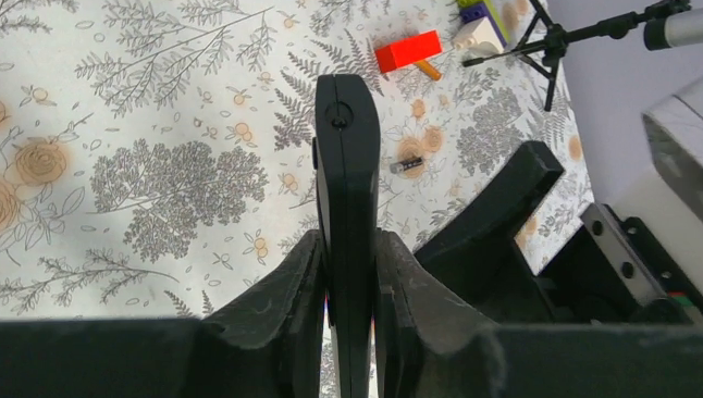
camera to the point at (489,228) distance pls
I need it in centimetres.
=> The camera is 20.0cm from the point at (489,228).
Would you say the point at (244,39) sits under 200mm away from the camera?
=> no
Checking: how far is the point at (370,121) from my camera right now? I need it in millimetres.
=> 96mm.
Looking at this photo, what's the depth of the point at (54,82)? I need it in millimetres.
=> It's 305mm away.
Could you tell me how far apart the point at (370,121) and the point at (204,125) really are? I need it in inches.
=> Roughly 11.7in in a straight line.
